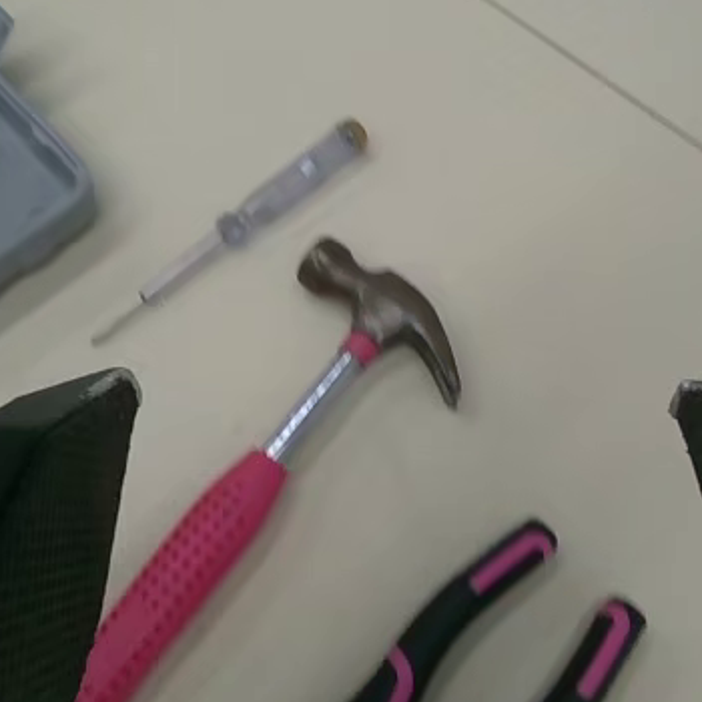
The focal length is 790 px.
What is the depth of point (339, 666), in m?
0.233
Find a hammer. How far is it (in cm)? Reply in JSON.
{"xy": [394, 313], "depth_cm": 26.4}
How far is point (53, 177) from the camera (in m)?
0.303
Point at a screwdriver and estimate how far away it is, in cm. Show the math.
Pixel: (343, 143)
Edges: (93, 340), (363, 129)
Apparent size = √((363 − 93)² + (340 − 129)²) = 343 px
Actual size ≈ 12.9 cm
Depth = focal length × actual size ÷ apparent size = 790 × 12.9 ÷ 343 = 29.7 cm
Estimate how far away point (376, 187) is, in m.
0.309
